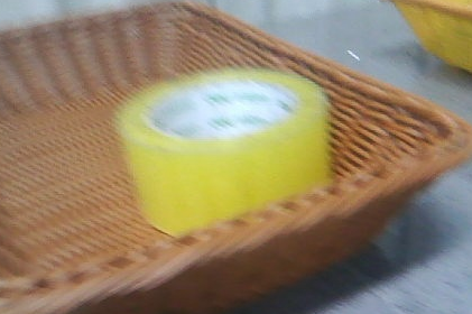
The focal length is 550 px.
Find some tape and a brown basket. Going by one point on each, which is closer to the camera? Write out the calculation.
Tape: at (221, 144), depth ≈ 25.1 cm
Brown basket: at (34, 248), depth ≈ 29.0 cm
Comparison: 25.1 < 29.0
Closer to the camera: tape
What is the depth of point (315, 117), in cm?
27.3
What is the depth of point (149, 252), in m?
0.186
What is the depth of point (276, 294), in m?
0.263
